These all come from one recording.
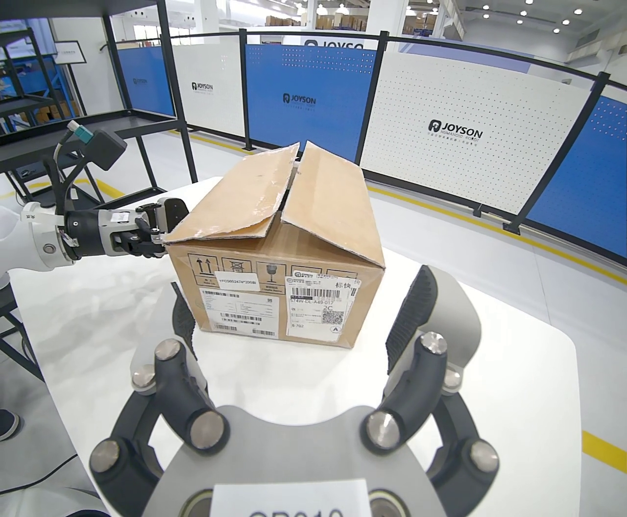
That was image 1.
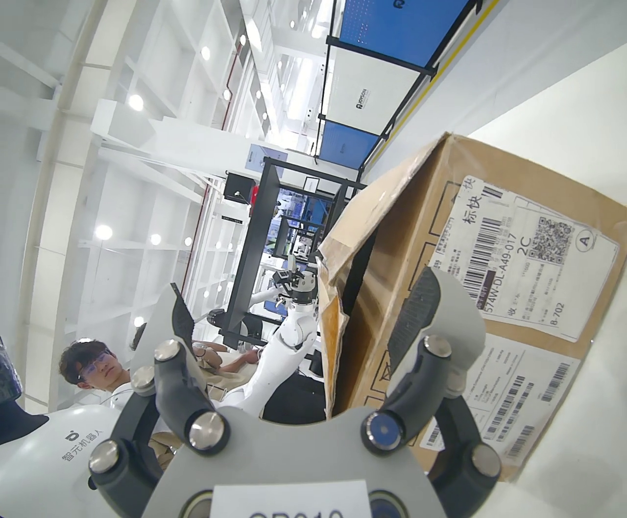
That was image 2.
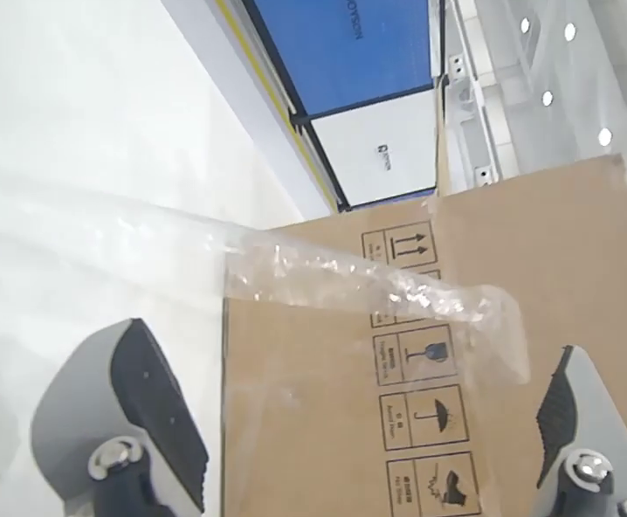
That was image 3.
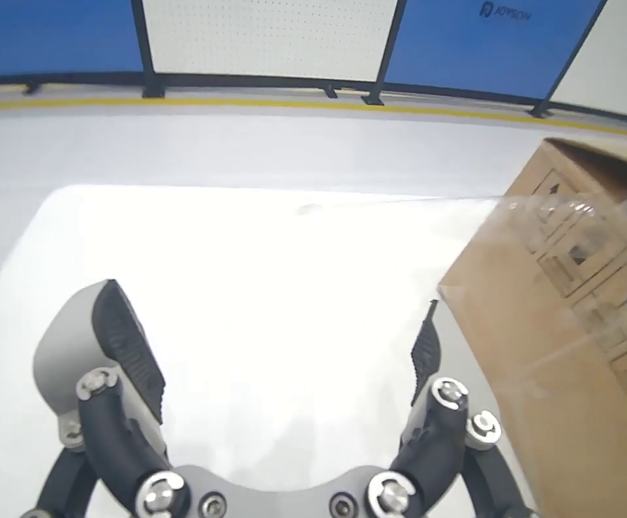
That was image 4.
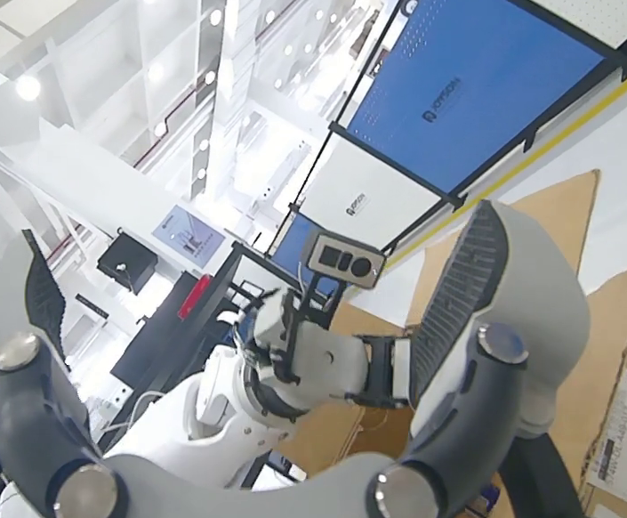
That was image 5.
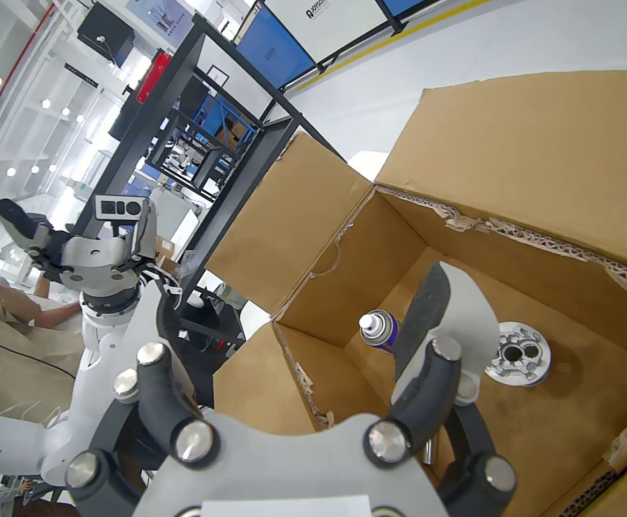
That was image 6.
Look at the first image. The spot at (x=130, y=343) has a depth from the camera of 0.35 m.
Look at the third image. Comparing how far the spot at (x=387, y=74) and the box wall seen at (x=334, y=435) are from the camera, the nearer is the box wall seen at (x=334, y=435).
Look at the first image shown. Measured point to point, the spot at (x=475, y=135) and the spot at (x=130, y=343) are 2.42 m apart.
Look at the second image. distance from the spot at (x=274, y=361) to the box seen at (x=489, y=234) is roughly 0.63 m
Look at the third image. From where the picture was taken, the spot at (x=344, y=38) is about 2.68 m away.
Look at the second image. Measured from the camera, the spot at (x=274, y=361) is 0.68 m away.
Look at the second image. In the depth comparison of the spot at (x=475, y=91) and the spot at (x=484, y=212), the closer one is the spot at (x=484, y=212).
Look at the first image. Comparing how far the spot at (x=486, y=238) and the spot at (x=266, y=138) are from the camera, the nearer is the spot at (x=486, y=238).
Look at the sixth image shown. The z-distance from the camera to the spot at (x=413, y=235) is 0.40 m.
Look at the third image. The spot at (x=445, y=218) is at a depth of 0.28 m.
